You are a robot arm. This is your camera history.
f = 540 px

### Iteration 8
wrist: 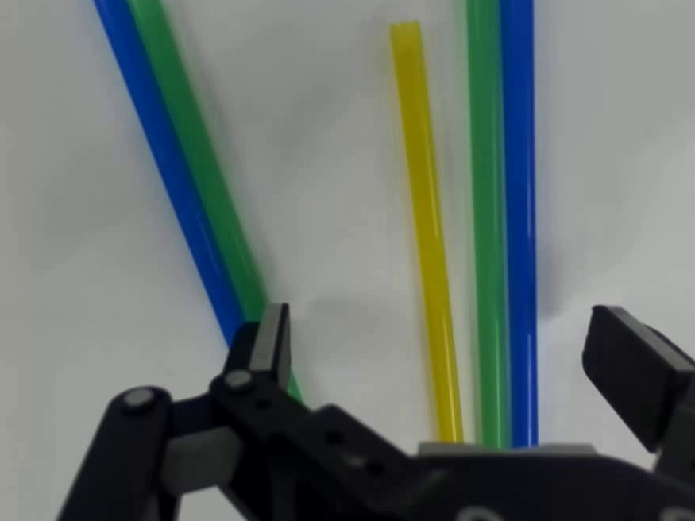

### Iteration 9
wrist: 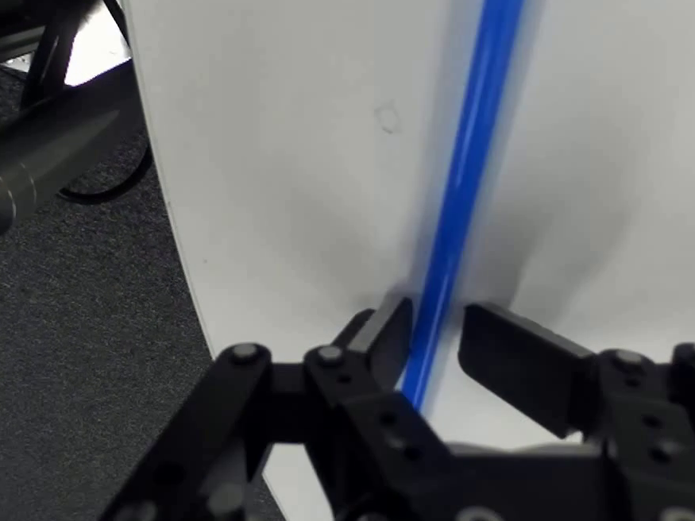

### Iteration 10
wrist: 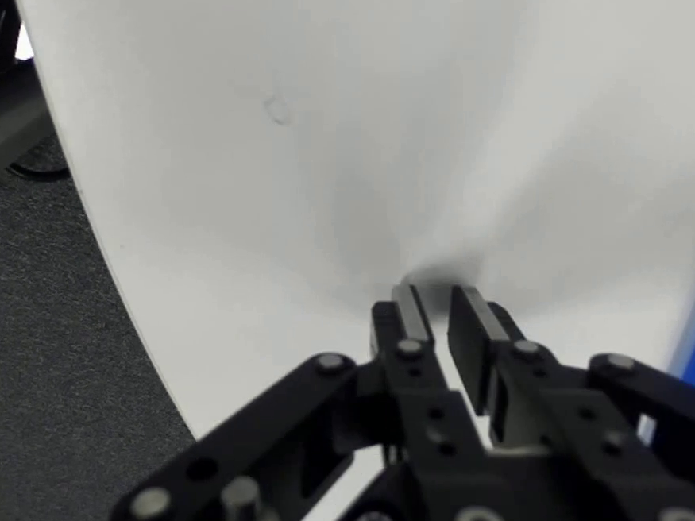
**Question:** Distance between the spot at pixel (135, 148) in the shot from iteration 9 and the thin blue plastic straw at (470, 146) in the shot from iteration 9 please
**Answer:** Somewhere around 943 mm.

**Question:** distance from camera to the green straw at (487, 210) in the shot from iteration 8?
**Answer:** Somewhere near 157 mm.

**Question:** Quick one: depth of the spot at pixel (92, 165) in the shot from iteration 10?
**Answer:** The camera is 155 mm from the spot at pixel (92, 165) in the shot from iteration 10.

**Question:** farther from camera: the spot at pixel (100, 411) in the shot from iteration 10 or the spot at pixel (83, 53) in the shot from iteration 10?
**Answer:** The spot at pixel (100, 411) in the shot from iteration 10 sits farther back.

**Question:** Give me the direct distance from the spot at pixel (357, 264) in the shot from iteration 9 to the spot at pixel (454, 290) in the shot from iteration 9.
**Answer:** Best guess: 29 mm.

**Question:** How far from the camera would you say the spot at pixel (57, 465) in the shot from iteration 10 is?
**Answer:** That's 1553 mm.

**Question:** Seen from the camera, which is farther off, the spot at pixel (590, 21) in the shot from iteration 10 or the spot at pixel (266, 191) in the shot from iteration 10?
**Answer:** The farther one is the spot at pixel (266, 191) in the shot from iteration 10.

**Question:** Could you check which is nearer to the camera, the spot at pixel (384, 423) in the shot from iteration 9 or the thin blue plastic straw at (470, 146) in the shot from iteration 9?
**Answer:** Closer: the spot at pixel (384, 423) in the shot from iteration 9

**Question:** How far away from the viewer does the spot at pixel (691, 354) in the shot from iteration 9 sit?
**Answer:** Close to 120 mm.

